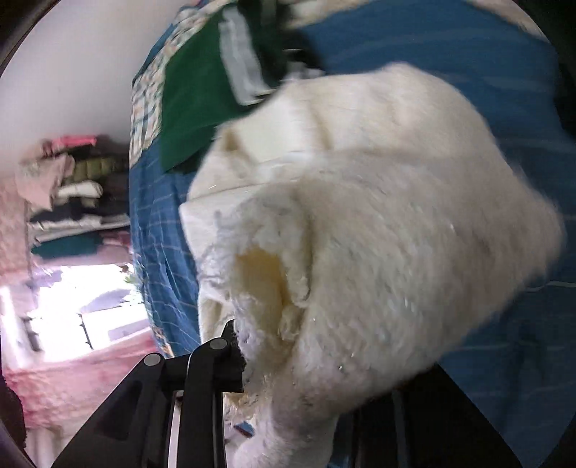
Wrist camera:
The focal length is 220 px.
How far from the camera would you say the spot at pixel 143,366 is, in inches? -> About 2.5 in from the camera.
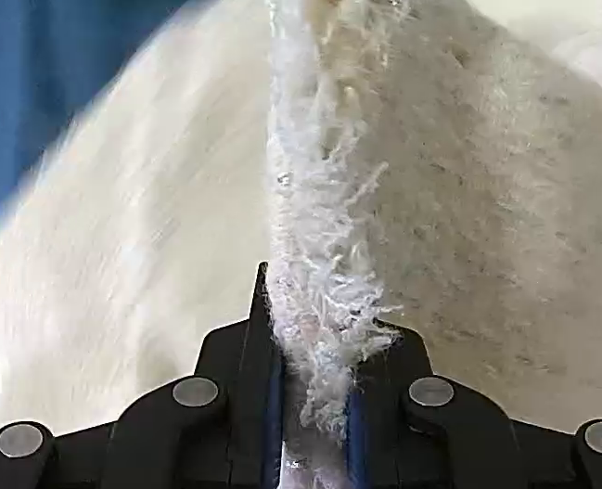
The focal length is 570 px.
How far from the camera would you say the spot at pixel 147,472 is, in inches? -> About 2.5 in from the camera.
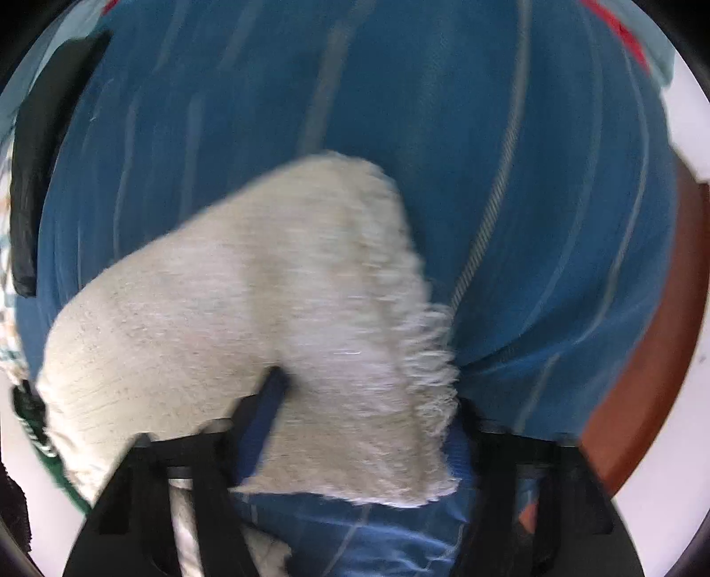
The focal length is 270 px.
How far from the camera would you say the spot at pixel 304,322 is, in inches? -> About 3.9 in from the camera.
